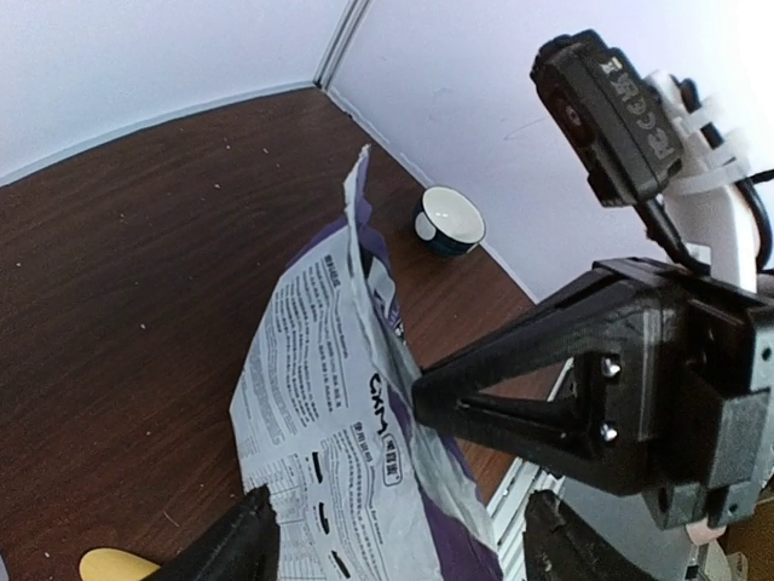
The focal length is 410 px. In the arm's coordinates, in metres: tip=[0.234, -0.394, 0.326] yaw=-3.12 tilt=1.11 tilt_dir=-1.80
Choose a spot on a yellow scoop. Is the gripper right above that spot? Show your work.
Yellow scoop: at (100, 563)
Going straight down, the gripper lands at: (252, 536)
Error right in the picture ≈ -0.136 m
Error up in the picture ≈ -0.056 m
Picture right, in the arm's axes = (cos(yaw), sin(yaw)) = (cos(-3.12), sin(-3.12)) = (-1.000, -0.022)
Picture up, in the arm's axes = (-sin(yaw), cos(yaw)) = (0.022, -1.000)
Move = error right · picture right + error up · picture up = -0.136 · (-1.000, -0.022) + (-0.056) · (0.022, -1.000) = (0.135, 0.059) m
New position = tip + move = (0.234, -0.394) + (0.135, 0.059) = (0.369, -0.335) m
Length of the move = √(0.135² + 0.059²) = 0.147 m
Lined up (within 0.02 m)? 0.147 ≥ 0.02, so no
